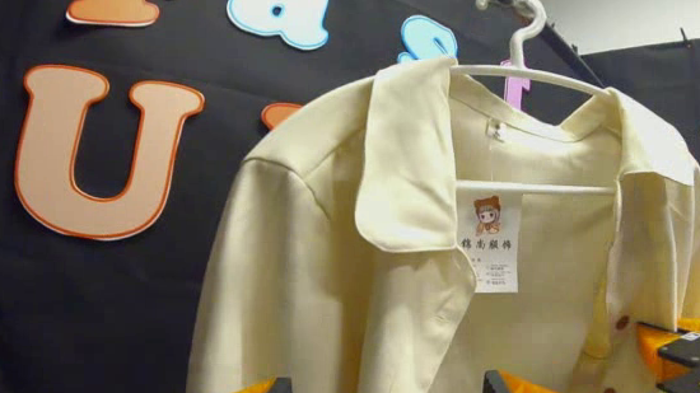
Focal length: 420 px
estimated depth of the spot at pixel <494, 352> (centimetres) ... 27.1
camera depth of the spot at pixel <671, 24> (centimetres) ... 158.8
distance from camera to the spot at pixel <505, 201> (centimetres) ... 27.1
